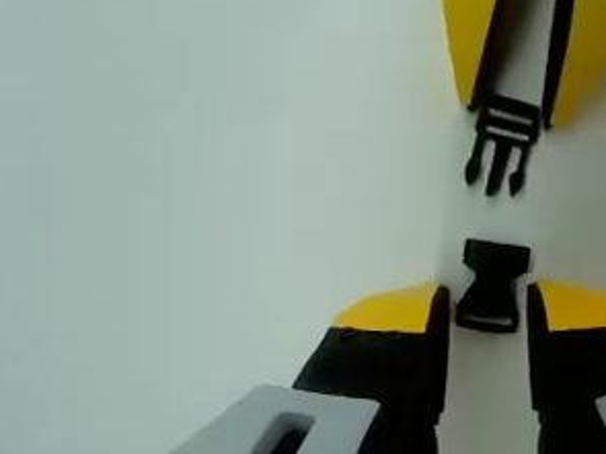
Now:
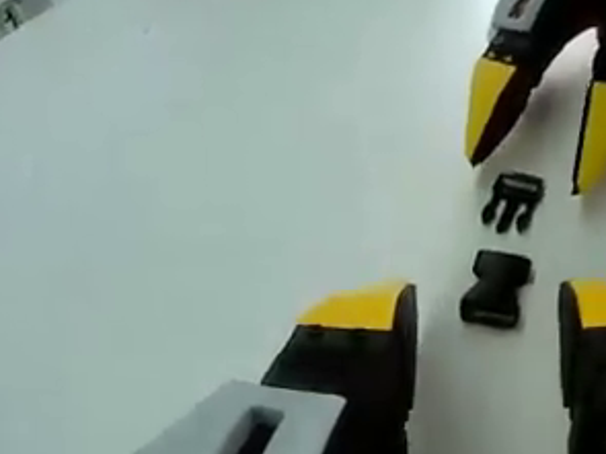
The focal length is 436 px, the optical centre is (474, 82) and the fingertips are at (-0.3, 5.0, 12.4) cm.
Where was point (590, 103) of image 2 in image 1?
[572, 10]
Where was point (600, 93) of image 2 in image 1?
out of view
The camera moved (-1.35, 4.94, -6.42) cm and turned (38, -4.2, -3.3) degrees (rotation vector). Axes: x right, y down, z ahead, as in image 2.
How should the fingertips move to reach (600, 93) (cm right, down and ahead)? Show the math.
Same point in image 1: out of view, so can't triangulate
Depth by eye ~ 17.9 cm
Right of the camera = (x - centre x) * depth / focal length = (600 - 474) * 17.9 / 436 = 5.2 cm
Down from the camera = (y - centre y) * depth / focal length = (93 - 82) * 17.9 / 436 = 0.5 cm
From the fingertips = (right, down, depth) - fingertips = (5.2, 0.5, 17.9) - (-0.3, 5.0, 12.4) = (5.5, -4.5, 5.5) cm
Between the fingers? no
